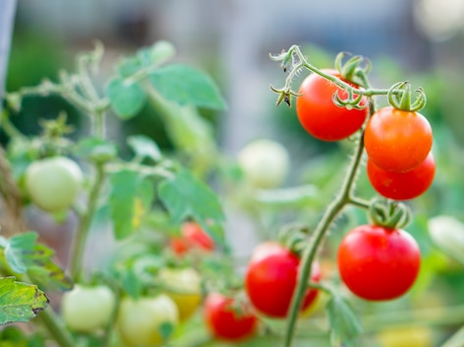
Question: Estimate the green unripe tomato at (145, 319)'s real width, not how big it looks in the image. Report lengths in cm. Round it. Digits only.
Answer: 3

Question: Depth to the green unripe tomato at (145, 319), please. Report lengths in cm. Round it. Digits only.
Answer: 55

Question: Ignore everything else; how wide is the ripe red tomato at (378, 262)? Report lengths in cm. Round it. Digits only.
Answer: 3

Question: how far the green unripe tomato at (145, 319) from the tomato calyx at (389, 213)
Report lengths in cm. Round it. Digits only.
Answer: 14

